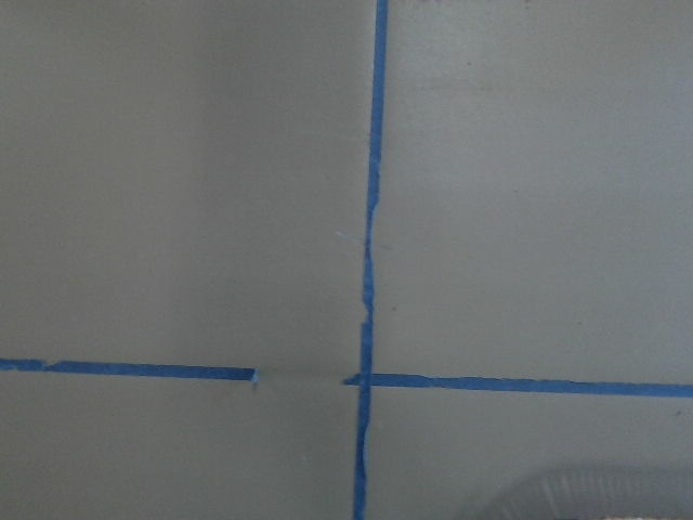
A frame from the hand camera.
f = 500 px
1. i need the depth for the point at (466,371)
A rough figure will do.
40 cm.
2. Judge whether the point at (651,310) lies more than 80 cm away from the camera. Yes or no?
No.
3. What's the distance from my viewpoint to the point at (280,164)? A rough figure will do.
42 cm.
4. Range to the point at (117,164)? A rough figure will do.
43 cm.
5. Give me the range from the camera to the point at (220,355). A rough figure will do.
41 cm.
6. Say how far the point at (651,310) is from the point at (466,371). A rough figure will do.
15 cm.
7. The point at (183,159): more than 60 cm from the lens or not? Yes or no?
No.
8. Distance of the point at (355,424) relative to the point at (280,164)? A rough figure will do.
22 cm.
